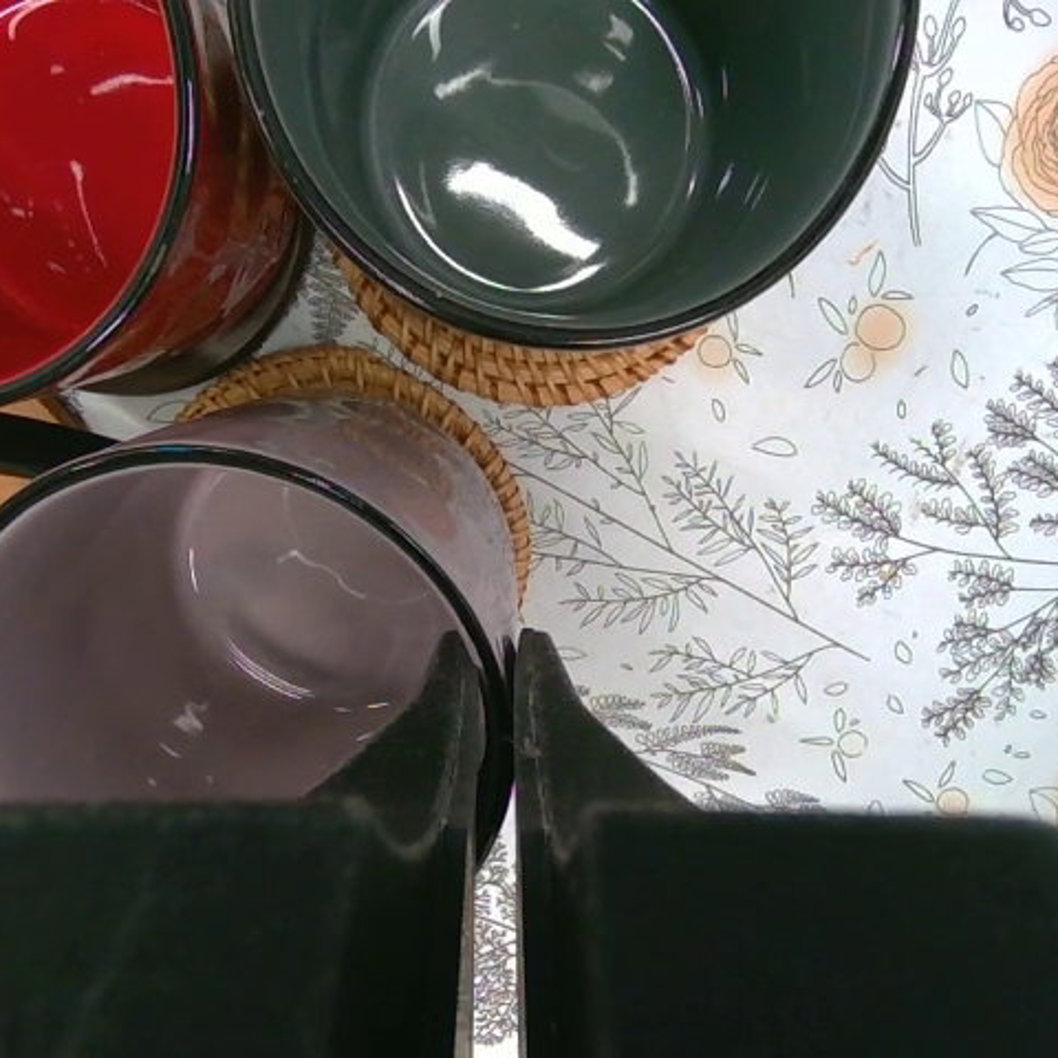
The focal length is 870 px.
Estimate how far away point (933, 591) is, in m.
0.232
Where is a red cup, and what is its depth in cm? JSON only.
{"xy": [47, 199], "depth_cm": 19.1}
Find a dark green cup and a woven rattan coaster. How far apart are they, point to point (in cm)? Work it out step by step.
Dark green cup: at (580, 175), depth ≈ 19.8 cm
Woven rattan coaster: at (501, 373), depth ≈ 20.9 cm
Difference in the image plane ≈ 4.7 cm
Depth difference = 20.9 - 19.8 = 1.1 cm
Distance = √(difference in the image plane² + depth difference²) = √(4.7² + 1.1²) = 4.8 cm
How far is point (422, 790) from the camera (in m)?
0.081
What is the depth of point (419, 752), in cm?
9.1
